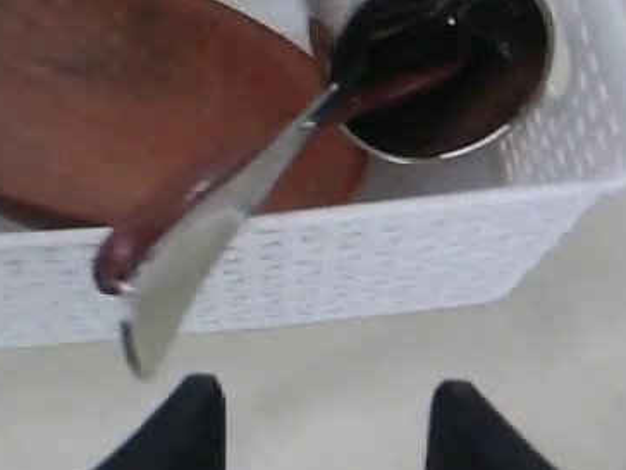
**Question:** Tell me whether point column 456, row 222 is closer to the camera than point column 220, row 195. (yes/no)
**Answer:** no

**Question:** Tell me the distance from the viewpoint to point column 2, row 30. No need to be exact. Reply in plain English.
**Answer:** About 25 cm from the camera.

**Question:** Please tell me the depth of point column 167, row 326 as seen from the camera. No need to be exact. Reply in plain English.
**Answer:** About 16 cm.

